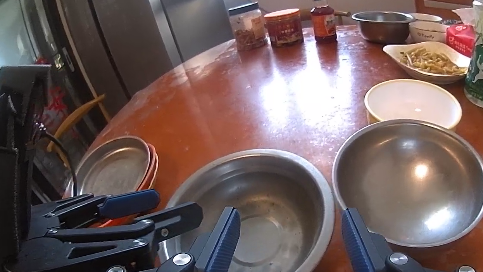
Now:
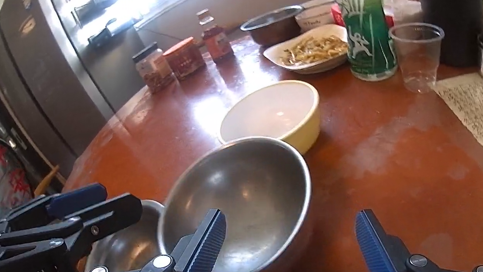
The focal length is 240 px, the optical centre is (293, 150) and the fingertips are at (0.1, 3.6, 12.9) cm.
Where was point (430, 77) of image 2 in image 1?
out of view
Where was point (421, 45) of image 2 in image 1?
out of view
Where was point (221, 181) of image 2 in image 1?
[382, 149]
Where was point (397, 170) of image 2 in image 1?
out of view
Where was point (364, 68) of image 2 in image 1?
[479, 93]
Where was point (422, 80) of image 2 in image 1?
out of view
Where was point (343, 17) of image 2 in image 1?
[475, 45]
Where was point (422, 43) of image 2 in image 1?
out of view
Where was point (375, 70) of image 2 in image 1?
out of view
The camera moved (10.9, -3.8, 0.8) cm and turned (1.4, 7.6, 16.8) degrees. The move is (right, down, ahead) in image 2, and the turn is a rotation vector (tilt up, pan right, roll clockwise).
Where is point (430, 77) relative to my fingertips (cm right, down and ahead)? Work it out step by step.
Match in image 1: out of view, so can't triangulate
Depth by eye ≈ 24.3 cm
Right of the camera ≈ 16.4 cm
Down from the camera ≈ -8.7 cm
From the fingertips = (right, down, depth) - fingertips = (16.4, -8.7, 24.3) - (0.1, 3.6, 12.9) = (16.3, -12.3, 11.4) cm
Would closing now pinch that exact spot? no
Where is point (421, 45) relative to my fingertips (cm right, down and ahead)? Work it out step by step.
Match in image 1: out of view, so can't triangulate
Depth by eye ≈ 20.8 cm
Right of the camera ≈ 13.4 cm
Down from the camera ≈ -10.9 cm
From the fingertips = (right, down, depth) - fingertips = (13.4, -10.9, 20.8) - (0.1, 3.6, 12.9) = (13.3, -14.5, 7.9) cm
Would closing now pinch that exact spot? no
